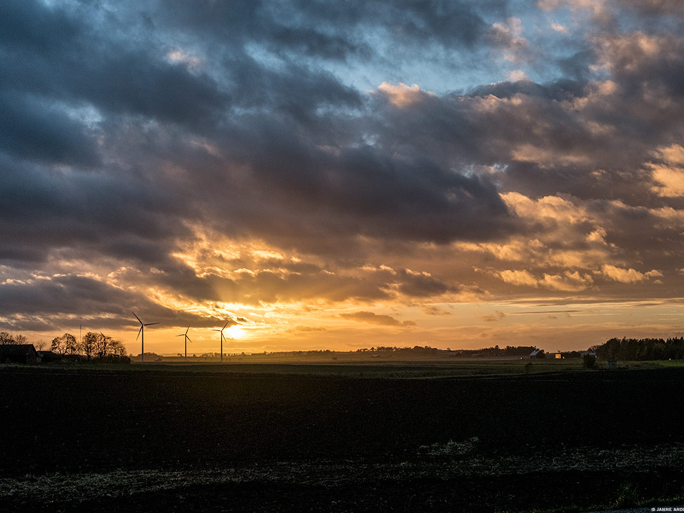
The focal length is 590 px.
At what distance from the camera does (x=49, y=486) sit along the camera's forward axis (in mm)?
26958

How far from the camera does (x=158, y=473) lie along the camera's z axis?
30.1 metres

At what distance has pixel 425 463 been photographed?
33.0 meters

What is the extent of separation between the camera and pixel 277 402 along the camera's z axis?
59.1 m

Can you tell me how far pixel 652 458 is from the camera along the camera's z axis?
106 feet

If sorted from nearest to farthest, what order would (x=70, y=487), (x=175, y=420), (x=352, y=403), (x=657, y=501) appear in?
1. (x=657, y=501)
2. (x=70, y=487)
3. (x=175, y=420)
4. (x=352, y=403)

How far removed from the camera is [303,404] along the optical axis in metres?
57.9

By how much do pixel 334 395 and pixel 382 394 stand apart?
5628 mm

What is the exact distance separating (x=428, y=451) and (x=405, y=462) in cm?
434

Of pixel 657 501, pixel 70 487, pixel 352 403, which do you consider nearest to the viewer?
pixel 657 501

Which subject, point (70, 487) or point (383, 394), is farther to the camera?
point (383, 394)

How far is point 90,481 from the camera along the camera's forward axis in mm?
28007

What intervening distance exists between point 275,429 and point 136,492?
1940 cm

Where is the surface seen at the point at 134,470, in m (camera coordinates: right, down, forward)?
(-10.96, 11.45, 30.80)

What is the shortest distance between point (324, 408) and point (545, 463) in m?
26.9

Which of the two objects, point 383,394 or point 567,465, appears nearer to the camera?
point 567,465

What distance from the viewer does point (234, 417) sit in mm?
49548

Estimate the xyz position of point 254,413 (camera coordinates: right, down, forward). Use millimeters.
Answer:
(-7748, 14030, 51595)

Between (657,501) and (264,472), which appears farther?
(264,472)

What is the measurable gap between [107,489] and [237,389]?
45.2 metres

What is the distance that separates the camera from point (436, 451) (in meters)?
37.0

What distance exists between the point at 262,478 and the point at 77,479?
9.03m

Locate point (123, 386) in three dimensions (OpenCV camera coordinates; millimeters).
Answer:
(-27856, 16790, 74110)
